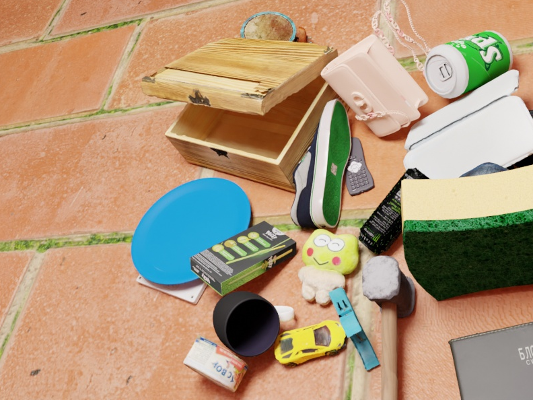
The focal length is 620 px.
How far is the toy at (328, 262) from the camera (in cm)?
93.4
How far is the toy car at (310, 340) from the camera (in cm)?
87.7
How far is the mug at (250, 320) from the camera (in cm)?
90.7
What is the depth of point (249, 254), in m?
0.954
